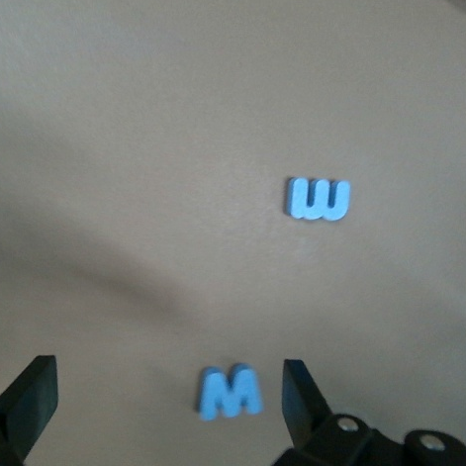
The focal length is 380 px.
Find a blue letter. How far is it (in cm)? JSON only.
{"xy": [238, 394], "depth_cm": 24.1}
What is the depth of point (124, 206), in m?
0.220
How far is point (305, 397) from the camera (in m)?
0.121
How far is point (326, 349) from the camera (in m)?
0.255
